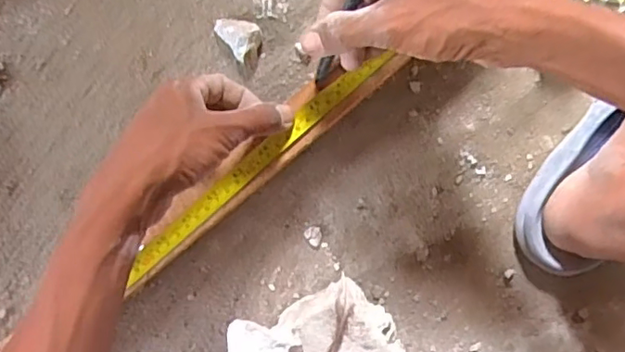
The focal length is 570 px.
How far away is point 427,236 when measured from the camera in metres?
0.491

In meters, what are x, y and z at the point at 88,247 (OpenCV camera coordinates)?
(-0.119, 0.038, 0.305)

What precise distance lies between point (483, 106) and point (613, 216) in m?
0.140

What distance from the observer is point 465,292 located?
19.17 inches

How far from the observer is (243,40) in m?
0.469

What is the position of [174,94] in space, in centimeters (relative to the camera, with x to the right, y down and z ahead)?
(-9.1, -5.3, 37.7)

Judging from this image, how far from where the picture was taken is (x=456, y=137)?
49.1 centimetres

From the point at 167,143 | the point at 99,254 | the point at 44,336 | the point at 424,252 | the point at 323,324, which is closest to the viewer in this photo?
the point at 44,336

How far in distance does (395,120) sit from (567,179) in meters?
0.145

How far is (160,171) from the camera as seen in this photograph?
34.2 cm

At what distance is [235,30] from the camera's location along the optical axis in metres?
0.469

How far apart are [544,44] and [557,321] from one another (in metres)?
0.278

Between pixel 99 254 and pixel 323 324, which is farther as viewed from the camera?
pixel 323 324

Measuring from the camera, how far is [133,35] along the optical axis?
48.7 centimetres

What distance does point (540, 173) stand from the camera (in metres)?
0.473

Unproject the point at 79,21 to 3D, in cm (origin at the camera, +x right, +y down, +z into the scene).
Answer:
(-19.9, -13.2, 48.8)

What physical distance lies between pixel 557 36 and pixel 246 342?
0.889 feet

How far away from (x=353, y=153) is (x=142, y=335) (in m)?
0.241

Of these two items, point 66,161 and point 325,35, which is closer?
point 325,35

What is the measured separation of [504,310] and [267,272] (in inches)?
8.05

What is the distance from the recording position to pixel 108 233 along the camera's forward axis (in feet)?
1.033

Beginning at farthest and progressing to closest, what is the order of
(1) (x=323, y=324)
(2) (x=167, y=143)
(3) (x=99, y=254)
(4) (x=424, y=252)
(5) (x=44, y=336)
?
(4) (x=424, y=252), (1) (x=323, y=324), (2) (x=167, y=143), (3) (x=99, y=254), (5) (x=44, y=336)
